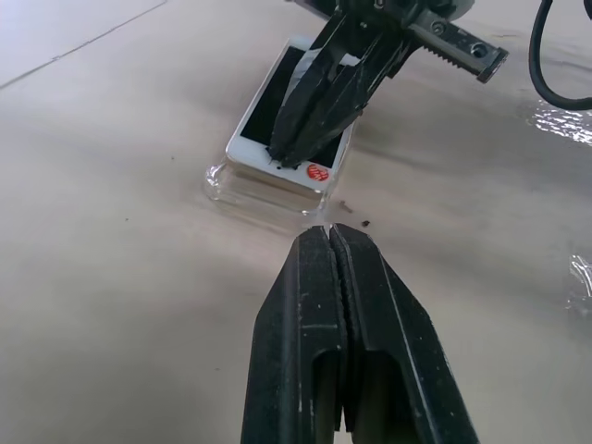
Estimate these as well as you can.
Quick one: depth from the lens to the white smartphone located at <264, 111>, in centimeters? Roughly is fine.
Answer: The white smartphone located at <264, 111> sits about 18 cm away.
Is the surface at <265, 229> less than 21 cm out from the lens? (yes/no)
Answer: yes
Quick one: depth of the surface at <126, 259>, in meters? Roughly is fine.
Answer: 0.14 m, roughly.
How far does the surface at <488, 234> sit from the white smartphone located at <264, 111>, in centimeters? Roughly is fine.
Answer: About 12 cm, straight-line.
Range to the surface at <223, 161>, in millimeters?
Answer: Somewhere near 174 mm.
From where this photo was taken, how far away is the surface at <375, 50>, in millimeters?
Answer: Looks like 157 mm.
